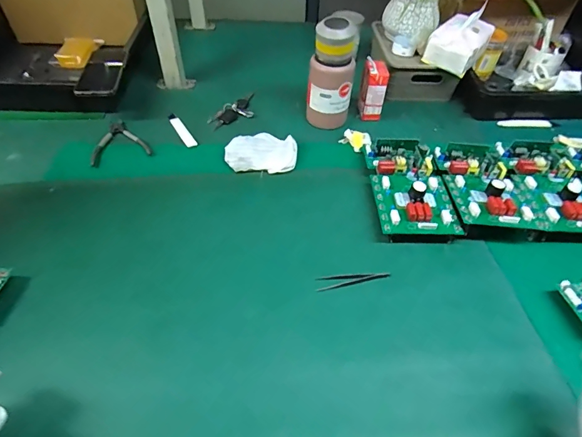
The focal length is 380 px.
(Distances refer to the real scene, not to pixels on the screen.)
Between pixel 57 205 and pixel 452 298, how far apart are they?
63.1 centimetres

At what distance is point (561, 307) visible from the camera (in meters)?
0.546

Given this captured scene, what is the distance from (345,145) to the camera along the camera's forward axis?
77.0 cm

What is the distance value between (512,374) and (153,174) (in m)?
0.627

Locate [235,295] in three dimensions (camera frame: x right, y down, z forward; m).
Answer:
(-0.076, 0.105, 0.520)

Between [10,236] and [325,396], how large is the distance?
512 millimetres

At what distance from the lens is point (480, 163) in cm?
68.4

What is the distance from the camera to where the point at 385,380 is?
1.478ft

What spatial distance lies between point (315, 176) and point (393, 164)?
13.9 cm

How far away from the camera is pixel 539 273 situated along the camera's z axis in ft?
1.894

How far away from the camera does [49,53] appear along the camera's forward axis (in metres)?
0.930

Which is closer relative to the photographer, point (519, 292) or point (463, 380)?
point (463, 380)

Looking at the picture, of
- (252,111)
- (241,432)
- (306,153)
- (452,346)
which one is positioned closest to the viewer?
(241,432)

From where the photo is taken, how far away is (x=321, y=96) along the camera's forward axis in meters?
0.752

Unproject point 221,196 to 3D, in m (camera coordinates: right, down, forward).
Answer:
(-0.119, -0.037, 0.649)

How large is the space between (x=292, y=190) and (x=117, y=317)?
33.8 cm

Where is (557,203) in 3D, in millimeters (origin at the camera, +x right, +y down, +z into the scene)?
(436, -25, 620)

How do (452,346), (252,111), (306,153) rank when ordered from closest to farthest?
1. (452,346)
2. (306,153)
3. (252,111)

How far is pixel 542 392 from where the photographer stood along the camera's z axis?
46.2 centimetres

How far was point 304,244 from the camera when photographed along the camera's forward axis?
1.898ft

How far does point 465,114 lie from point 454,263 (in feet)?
1.493

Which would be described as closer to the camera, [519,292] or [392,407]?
[392,407]

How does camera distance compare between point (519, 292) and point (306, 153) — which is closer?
point (519, 292)
